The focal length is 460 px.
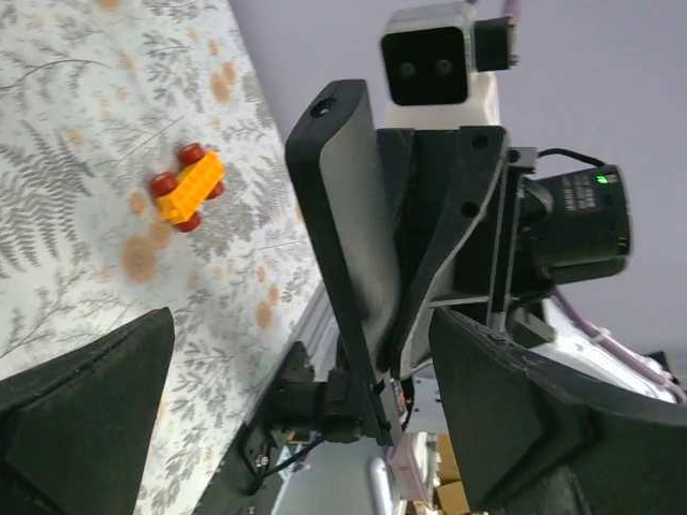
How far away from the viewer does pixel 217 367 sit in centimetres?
51.0

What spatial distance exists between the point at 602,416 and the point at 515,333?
0.281 m

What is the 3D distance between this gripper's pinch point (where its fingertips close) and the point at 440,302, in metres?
0.067

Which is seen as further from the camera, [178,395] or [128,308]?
[178,395]

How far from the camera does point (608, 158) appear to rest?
654 mm

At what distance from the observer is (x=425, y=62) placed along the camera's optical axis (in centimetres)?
22.9

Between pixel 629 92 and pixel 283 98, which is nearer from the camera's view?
pixel 629 92

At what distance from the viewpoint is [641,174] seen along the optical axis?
65.3 centimetres

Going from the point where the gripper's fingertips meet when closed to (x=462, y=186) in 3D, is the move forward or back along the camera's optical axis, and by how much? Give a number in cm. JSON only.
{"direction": "forward", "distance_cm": 5.5}

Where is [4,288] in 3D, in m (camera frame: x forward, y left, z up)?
(0.308, 0.241, -0.022)

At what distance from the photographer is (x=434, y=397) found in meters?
0.513

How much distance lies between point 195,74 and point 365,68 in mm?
250

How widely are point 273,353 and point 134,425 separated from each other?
51.9 centimetres

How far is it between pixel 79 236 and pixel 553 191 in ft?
1.170

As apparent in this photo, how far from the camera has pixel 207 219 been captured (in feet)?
1.746

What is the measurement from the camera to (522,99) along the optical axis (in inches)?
25.38

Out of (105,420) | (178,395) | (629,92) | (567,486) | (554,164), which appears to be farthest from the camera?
(554,164)

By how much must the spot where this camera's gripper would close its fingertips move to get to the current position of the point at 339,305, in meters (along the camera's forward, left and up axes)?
(-0.011, -0.012, 0.006)

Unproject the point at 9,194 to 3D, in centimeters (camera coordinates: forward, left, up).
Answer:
(32.1, 24.7, 4.6)

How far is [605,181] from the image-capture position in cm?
27.5

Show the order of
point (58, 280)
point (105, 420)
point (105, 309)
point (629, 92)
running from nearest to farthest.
point (105, 420) → point (58, 280) → point (105, 309) → point (629, 92)

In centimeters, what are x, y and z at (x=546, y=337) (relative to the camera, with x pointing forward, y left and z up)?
(33.9, -14.4, -5.7)

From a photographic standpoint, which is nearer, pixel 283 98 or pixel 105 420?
pixel 105 420

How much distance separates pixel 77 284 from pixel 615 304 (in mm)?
762

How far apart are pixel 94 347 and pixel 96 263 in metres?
0.320

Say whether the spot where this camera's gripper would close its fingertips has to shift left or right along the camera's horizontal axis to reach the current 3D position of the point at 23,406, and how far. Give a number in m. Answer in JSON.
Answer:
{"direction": "left", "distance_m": 0.037}

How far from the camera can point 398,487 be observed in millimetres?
1005
